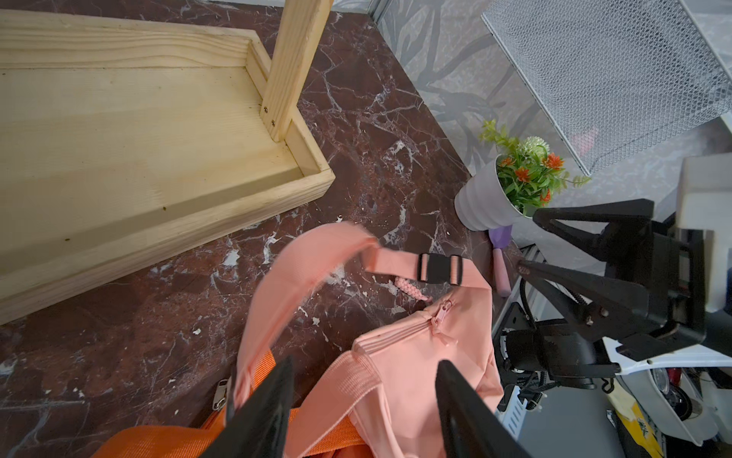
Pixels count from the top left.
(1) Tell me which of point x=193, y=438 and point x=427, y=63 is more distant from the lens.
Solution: point x=427, y=63
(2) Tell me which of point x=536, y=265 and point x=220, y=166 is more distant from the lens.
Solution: point x=220, y=166
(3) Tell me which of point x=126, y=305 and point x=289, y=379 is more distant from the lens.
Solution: point x=126, y=305
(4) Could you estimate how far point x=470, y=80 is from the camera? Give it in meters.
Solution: 0.635
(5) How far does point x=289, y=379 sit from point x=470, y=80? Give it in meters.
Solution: 0.730
